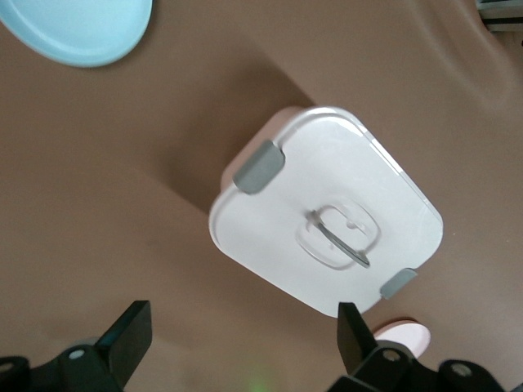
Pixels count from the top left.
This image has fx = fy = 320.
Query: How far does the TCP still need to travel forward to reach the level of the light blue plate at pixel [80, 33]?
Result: It's 254 millimeters.
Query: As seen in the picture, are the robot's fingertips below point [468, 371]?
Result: No.
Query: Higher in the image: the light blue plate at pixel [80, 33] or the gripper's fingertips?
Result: In the image, the light blue plate at pixel [80, 33] appears higher than the gripper's fingertips.
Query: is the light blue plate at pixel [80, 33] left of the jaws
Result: yes
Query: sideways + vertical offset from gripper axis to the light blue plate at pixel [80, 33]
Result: Move the gripper 222 millimeters left and 251 millimeters up.
